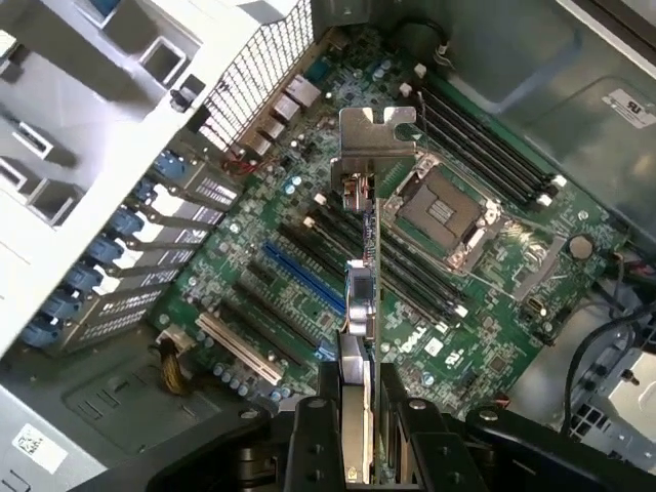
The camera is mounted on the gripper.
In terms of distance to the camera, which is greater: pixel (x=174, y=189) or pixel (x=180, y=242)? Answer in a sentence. Between pixel (x=180, y=242) and pixel (x=174, y=189), the one that lies farther from the camera is pixel (x=180, y=242).
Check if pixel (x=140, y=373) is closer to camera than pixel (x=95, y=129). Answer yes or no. Yes
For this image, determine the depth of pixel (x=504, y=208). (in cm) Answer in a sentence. Pixel (x=504, y=208) sits 34.1cm from the camera.
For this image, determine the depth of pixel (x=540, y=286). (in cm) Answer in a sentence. In this image, the depth of pixel (x=540, y=286) is roughly 34.2cm.
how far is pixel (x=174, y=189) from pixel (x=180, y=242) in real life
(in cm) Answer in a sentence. The distance of pixel (x=180, y=242) from pixel (x=174, y=189) is about 7.0cm.
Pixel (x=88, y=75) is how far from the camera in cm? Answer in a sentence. Judging by eye, pixel (x=88, y=75) is 32.0cm from the camera.
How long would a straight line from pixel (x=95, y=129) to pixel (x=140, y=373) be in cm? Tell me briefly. Straight-line distance, pixel (x=95, y=129) to pixel (x=140, y=373): 22.3cm.
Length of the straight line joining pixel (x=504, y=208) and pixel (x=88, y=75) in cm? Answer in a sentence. Pixel (x=504, y=208) and pixel (x=88, y=75) are 35.9cm apart.
